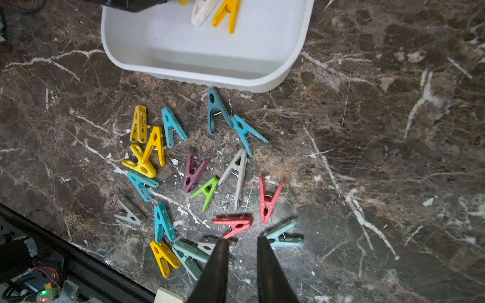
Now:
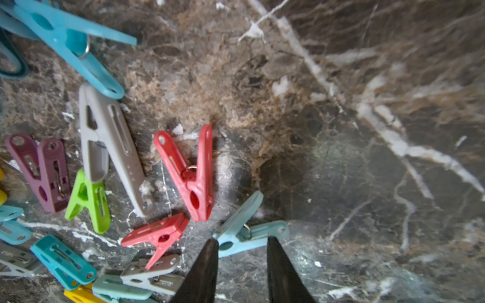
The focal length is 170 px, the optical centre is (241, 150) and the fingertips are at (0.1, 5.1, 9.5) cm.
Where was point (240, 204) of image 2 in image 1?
[282, 223]
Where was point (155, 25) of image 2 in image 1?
[276, 139]
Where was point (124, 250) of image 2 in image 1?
[203, 228]
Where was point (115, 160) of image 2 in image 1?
[239, 181]
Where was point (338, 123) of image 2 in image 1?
[337, 200]
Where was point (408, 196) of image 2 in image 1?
[363, 246]
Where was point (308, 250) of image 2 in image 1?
[310, 262]
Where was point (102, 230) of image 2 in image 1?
[204, 211]
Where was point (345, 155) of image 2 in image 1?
[338, 215]
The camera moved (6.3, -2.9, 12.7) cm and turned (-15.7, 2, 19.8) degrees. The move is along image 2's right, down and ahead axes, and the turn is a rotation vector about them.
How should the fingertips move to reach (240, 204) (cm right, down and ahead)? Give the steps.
Same point in image 1: (282, 223)
Lens distortion: small
Without the rotation = (282, 223) rotated by (15.7, -2, -19.8) degrees = (287, 157)
Disparity in x = 287 - 240 = 47 px
Pixels from centre = 287 - 241 = 46 px
Depth = (focal length * move right - pixels from centre * move ahead) / disparity = (170 * 6.3 - 46 * 12.7) / 47 = (1071 - 584.2) / 47 = 486.8 / 47 = 10.4 cm
Right of the camera ~ -0.1 cm
Down from the camera ~ 3.1 cm
From the fingertips = (right, down, depth) - fingertips = (-0.1, 3.1, 10.4) - (0.1, 5.1, 9.5) = (-0.2, -2.0, 0.9) cm
Between the fingers? no
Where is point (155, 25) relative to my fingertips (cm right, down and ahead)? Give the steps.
Same point in image 1: (276, 139)
Lens distortion: small
Without the rotation = (276, 139) rotated by (15.7, -2, -19.8) degrees = (258, 80)
Disparity in x = 258 - 155 = 103 px
Pixels from centre = 258 - 241 = 17 px
Depth = (focal length * move right - pixels from centre * move ahead) / disparity = (170 * 6.3 - 17 * 12.7) / 103 = (1071 - 215.9) / 103 = 855.1 / 103 = 8.3 cm
Right of the camera ~ -4.2 cm
Down from the camera ~ -5.7 cm
From the fingertips = (right, down, depth) - fingertips = (-4.2, -5.7, 8.3) - (0.1, 5.1, 9.5) = (-4.3, -10.8, -1.2) cm
Between the fingers? no
